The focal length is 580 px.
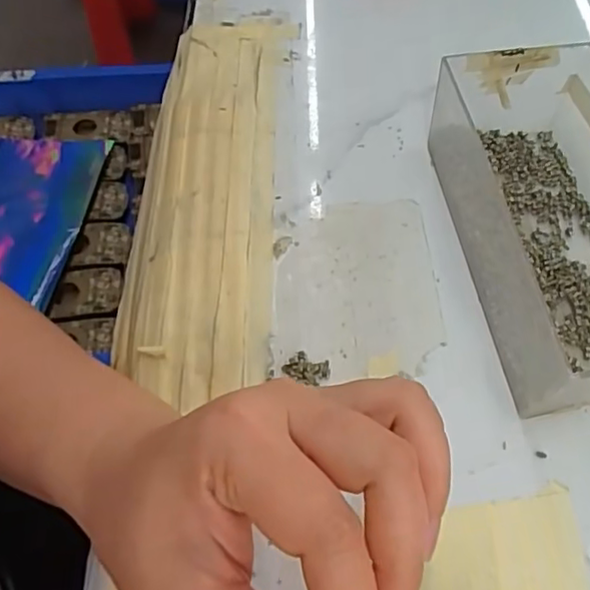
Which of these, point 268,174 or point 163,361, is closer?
point 163,361

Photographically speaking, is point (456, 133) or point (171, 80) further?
point (171, 80)

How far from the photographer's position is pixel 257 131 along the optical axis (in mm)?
359

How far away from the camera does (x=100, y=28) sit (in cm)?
141.9

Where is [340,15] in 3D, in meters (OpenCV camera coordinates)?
(0.033, -0.208, 0.411)

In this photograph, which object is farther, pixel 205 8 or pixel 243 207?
pixel 205 8

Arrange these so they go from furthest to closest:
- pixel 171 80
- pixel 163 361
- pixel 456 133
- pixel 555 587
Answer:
pixel 171 80
pixel 456 133
pixel 163 361
pixel 555 587

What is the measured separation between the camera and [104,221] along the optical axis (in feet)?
2.17

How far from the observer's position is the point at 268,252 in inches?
12.74

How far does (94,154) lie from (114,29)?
891mm

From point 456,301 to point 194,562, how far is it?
0.598ft

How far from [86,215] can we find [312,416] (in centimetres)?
54.8

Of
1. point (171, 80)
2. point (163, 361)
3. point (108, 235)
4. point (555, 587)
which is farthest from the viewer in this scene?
point (108, 235)

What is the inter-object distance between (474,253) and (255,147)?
0.15 meters

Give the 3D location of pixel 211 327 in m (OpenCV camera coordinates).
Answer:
(-0.038, 0.014, 0.295)

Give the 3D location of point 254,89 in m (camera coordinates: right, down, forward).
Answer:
(-0.026, -0.135, 0.376)

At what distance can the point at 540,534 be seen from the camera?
25.7cm

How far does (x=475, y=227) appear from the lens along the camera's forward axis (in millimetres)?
306

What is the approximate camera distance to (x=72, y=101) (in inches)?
28.53

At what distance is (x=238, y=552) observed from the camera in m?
0.19

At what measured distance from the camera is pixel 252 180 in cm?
34.0

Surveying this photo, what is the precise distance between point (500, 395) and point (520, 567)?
72 mm
